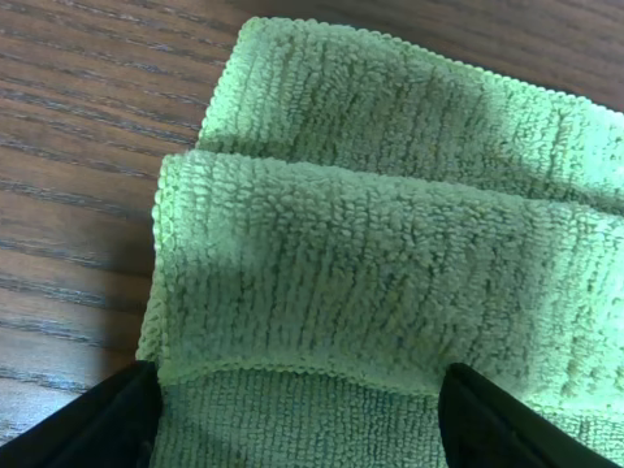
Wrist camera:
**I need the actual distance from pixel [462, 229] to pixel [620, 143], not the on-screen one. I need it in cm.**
7.0 centimeters

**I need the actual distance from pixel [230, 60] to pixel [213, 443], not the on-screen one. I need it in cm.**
8.8 centimeters

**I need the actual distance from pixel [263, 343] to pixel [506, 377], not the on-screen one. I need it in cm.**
5.8 centimeters

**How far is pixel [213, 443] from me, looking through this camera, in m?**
0.094 meters

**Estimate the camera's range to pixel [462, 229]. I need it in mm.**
93 millimeters

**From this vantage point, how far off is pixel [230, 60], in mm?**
97 millimeters

